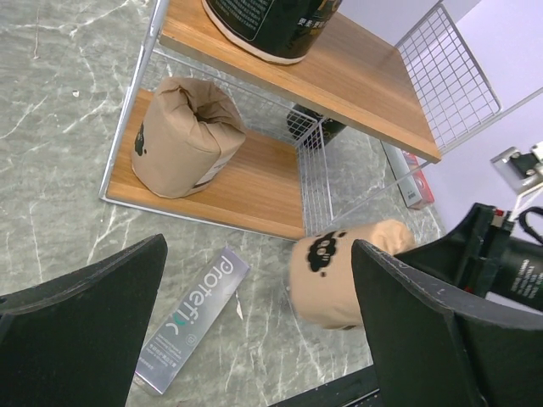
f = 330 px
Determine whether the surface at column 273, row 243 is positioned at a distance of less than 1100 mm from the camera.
yes
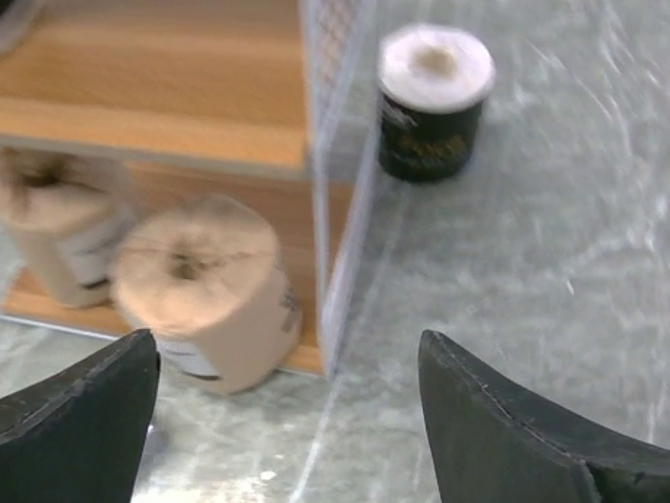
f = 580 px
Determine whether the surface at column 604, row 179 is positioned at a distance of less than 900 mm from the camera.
yes
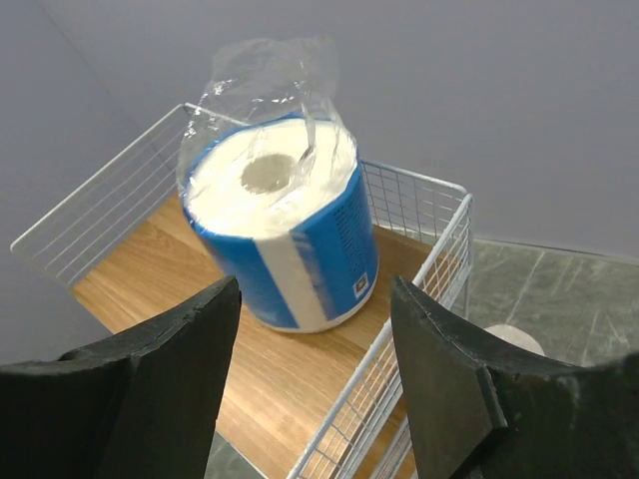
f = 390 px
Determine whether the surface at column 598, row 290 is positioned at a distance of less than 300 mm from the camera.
no
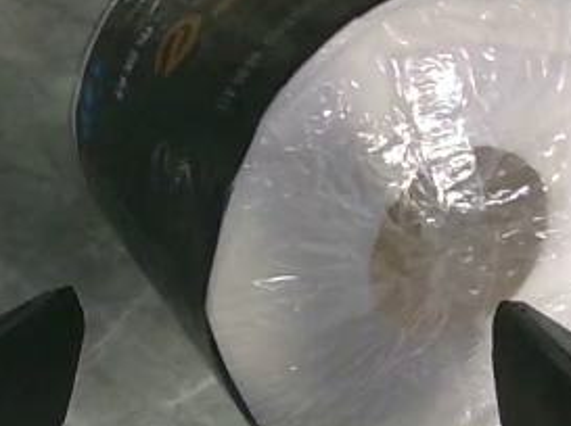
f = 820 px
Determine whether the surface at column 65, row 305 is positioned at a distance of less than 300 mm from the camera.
yes
